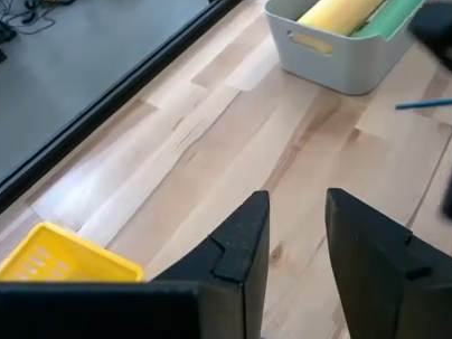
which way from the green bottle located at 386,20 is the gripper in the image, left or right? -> left
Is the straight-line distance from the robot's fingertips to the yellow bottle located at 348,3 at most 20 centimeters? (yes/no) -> no
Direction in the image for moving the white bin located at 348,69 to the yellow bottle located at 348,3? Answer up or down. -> up
